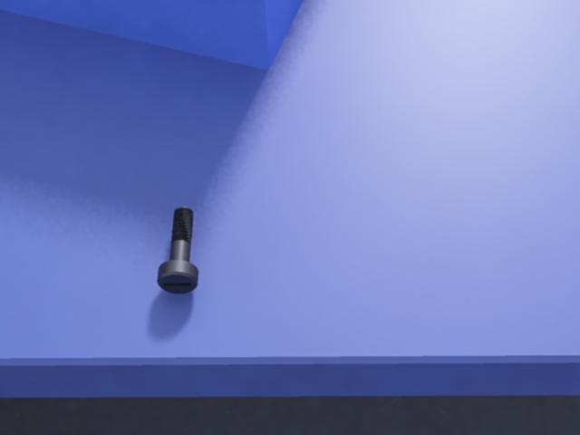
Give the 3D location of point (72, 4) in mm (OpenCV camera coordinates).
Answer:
(-100, -98, 439)

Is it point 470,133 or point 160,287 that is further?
point 470,133

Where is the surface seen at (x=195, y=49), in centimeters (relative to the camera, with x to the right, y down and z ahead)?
(-4.3, -7.7, 43.6)

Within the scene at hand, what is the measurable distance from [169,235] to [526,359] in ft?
0.472

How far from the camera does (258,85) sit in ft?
1.394

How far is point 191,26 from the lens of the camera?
425mm

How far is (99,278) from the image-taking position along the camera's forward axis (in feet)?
1.200

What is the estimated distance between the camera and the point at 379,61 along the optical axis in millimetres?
432

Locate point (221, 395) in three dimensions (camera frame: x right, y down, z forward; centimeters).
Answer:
(-2.6, 6.8, 36.5)

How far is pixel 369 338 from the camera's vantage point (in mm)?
347

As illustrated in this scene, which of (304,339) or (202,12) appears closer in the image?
(304,339)

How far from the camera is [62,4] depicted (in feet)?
1.447

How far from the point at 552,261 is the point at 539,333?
0.033 m

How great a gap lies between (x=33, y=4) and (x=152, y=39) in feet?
0.198

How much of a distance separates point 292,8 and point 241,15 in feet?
0.133

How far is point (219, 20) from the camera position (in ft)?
1.364

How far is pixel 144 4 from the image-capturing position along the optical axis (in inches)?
16.68

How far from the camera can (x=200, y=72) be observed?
0.431m

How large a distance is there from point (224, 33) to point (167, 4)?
0.091 feet

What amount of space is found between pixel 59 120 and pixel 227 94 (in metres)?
0.074

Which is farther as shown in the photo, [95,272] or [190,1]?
[190,1]
